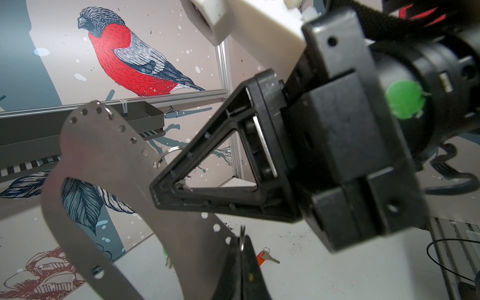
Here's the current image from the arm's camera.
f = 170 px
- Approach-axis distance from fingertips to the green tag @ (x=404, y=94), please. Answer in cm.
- 0.6 cm.
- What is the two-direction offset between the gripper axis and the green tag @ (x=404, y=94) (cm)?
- Move 6.7 cm right and 7.5 cm up.
